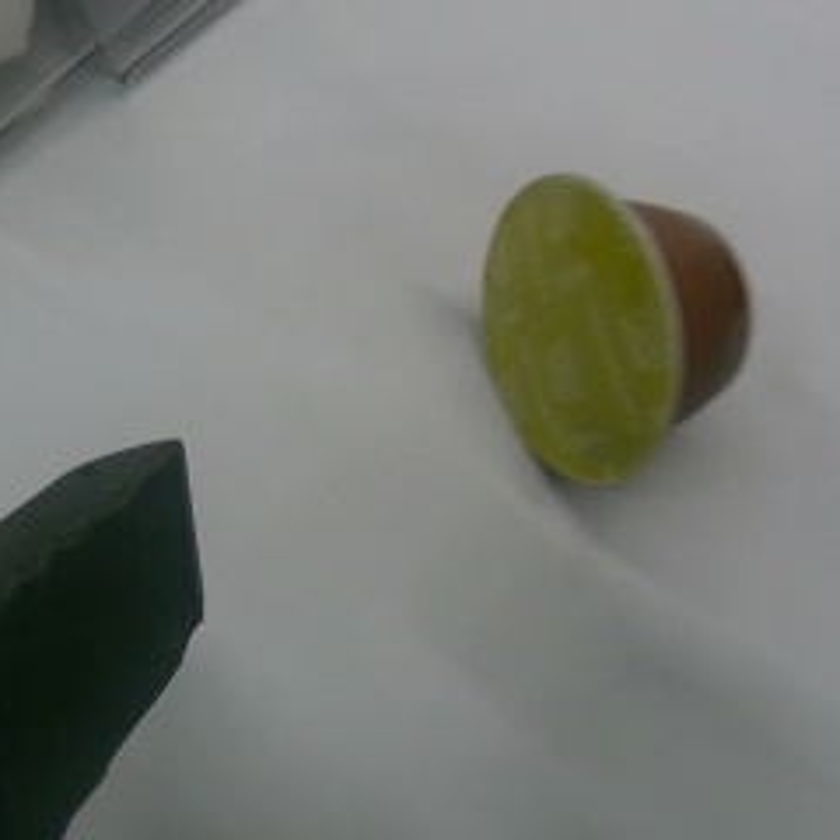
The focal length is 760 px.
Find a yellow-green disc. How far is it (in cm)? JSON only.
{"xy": [586, 344], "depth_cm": 13.5}
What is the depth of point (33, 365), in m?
0.155
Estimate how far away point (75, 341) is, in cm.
15.8
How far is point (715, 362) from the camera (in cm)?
13.1
